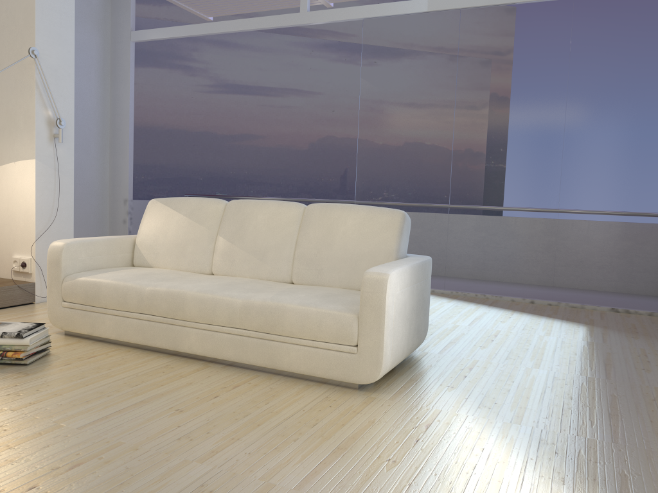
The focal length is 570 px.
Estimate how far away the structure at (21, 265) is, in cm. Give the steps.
Opposite edges: (12, 264), (32, 264)
Actual size: about 14.8 cm
Size in the image = 32 - 12 = 20 px
Depth = focal length * actual size / size in the image = 570 * 14.8 / 20 = 421.8 cm
